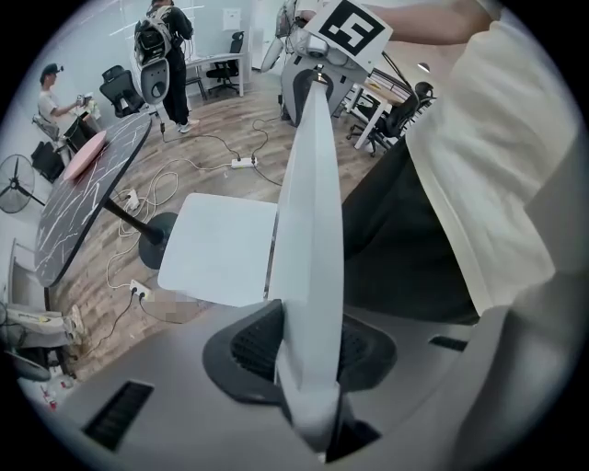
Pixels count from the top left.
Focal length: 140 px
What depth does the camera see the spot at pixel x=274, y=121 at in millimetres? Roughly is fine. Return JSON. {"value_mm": 1437}
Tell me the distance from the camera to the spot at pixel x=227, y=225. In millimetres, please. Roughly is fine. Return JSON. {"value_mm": 456}
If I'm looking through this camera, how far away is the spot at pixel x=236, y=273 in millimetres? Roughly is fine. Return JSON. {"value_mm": 390}
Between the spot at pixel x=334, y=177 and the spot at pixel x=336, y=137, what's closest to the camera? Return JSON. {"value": "spot at pixel x=334, y=177"}
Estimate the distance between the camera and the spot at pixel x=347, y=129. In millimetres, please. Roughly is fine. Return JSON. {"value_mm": 1698}
